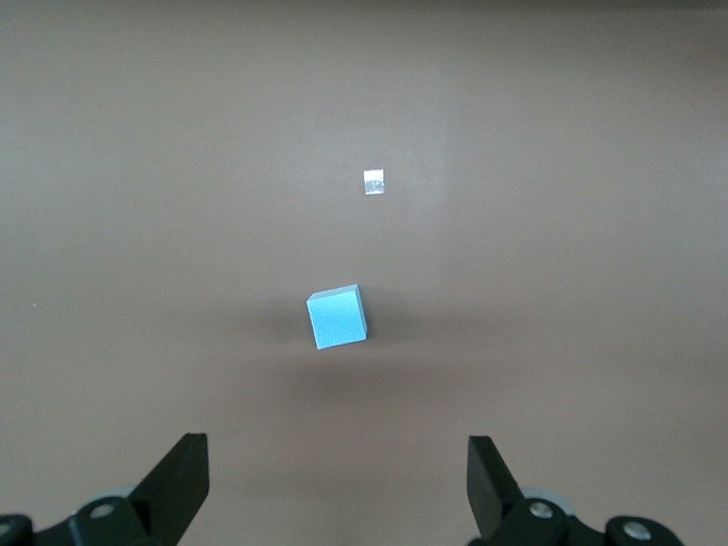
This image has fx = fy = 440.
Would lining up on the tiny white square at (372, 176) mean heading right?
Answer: Yes.
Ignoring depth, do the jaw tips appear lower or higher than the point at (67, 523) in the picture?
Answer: Higher.
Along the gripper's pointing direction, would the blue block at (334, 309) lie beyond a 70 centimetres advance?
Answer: No.
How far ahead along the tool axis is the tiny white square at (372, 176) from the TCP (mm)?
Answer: 407 millimetres.
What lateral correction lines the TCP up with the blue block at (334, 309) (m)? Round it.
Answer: 0.03 metres left.
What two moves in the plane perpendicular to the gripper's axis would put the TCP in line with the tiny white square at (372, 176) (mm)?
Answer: 16 millimetres right, 154 millimetres up.
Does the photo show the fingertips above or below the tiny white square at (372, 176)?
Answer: Below.
